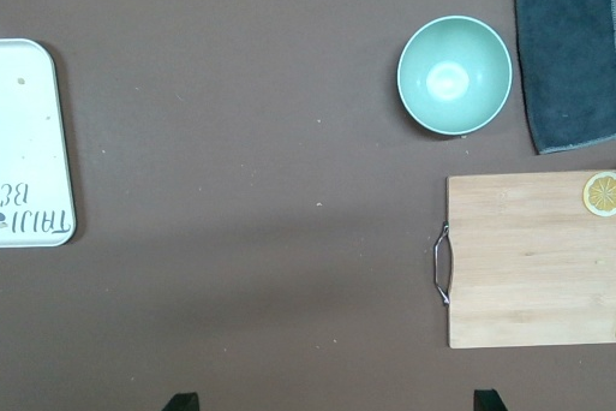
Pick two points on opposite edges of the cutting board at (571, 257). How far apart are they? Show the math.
Physical size ~ 23.5 cm
Opposite edges: (569, 172), (575, 343)
Apparent size = sqrt((575 - 569)**2 + (343 - 172)**2) = 171 px
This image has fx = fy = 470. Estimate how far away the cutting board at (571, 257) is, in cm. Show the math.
Depth = focal length * physical size / apparent size = 470 * 23.5 / 171 = 64.6 cm
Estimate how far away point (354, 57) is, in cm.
58.3
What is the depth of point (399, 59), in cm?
58.4
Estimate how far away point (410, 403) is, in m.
0.666
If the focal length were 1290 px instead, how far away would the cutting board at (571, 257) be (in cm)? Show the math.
Depth = focal length * physical size / apparent size = 1290 * 23.5 / 171 = 177.3 cm
